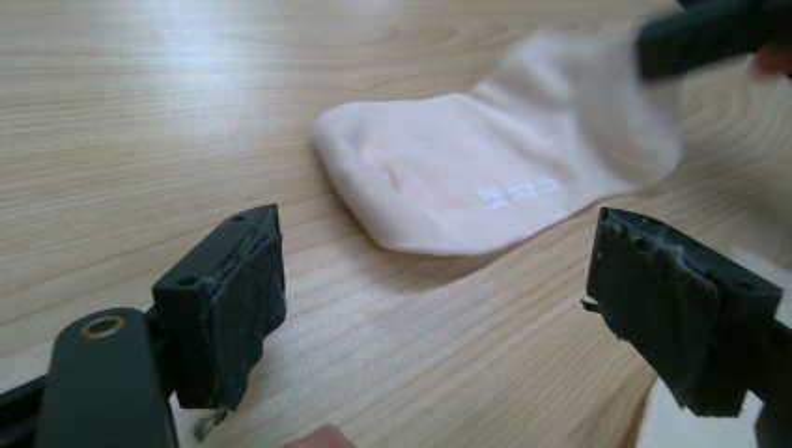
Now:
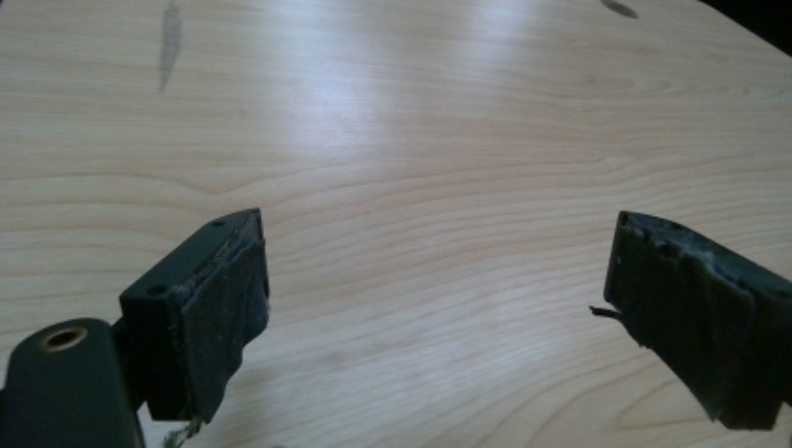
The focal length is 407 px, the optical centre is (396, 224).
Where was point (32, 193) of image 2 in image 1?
out of view
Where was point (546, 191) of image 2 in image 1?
hidden
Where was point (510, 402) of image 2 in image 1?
out of view
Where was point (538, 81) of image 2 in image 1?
[299, 46]
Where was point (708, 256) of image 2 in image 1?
on the gripper
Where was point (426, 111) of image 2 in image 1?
[22, 144]
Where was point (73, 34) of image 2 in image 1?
out of view
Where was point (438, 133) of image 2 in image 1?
[29, 193]
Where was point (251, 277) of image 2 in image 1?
on the gripper
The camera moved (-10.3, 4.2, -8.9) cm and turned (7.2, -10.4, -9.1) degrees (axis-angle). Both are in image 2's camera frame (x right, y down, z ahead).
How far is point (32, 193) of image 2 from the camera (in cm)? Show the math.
Same point in image 1: out of view, so can't triangulate
Depth by eye ≈ 13.8 cm
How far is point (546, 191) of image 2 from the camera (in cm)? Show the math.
Same point in image 1: hidden, so can't triangulate
Depth by eye ≈ 21.2 cm
